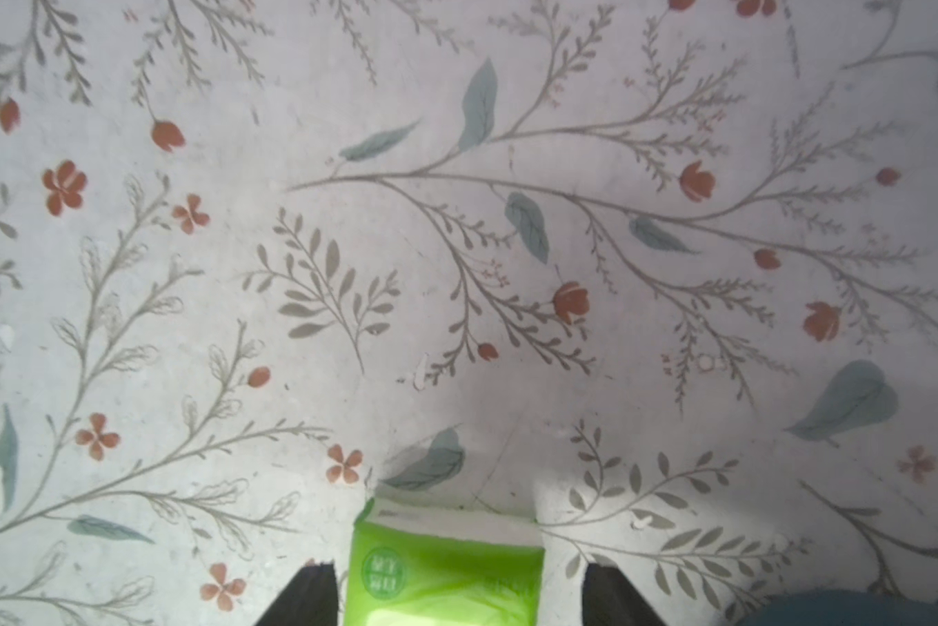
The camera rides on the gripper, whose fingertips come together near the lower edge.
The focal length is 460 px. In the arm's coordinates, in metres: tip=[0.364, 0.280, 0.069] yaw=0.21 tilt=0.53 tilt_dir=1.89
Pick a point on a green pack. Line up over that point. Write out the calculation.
Green pack: at (443, 569)
Going straight down, the gripper lands at: (466, 548)
Error right in the picture ≈ -0.006 m
Error up in the picture ≈ -0.005 m
Picture right, in the arm's axes = (cos(yaw), sin(yaw)) = (cos(0.21), sin(0.21)) = (0.978, 0.208)
Picture up, in the arm's axes = (-sin(yaw), cos(yaw)) = (-0.208, 0.978)
Move = error right * picture right + error up * picture up = -0.006 * (0.978, 0.208) + (-0.005) * (-0.208, 0.978) = (-0.005, -0.006) m
Goal = tip + move = (0.364, 0.280) + (-0.005, -0.006) = (0.359, 0.274) m
Length of the move = sqrt((-0.005)^2 + (-0.006)^2) = 0.008 m
Lined up before moving (within 0.02 m)? 0.008 < 0.02, so yes
